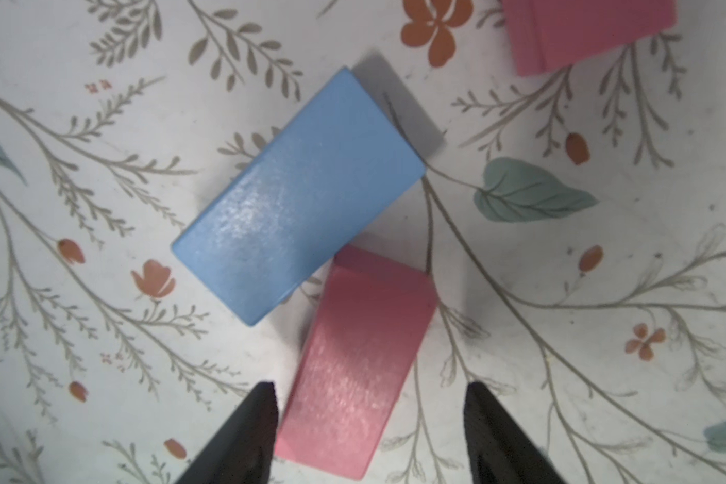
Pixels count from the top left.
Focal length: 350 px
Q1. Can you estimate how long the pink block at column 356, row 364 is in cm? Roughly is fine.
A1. approximately 6 cm

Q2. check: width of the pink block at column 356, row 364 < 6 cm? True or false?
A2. true

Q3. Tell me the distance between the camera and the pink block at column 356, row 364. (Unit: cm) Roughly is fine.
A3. approximately 9 cm

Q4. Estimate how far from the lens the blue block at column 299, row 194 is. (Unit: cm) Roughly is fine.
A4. approximately 8 cm

